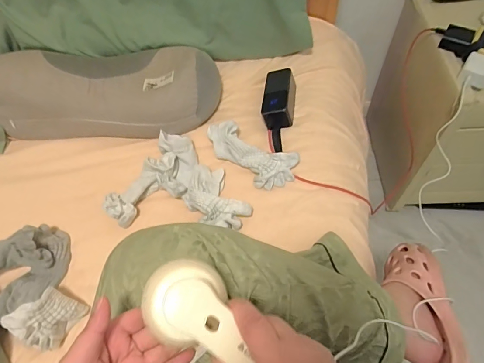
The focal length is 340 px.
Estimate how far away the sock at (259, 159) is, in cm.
63.1
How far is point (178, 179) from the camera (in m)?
0.575
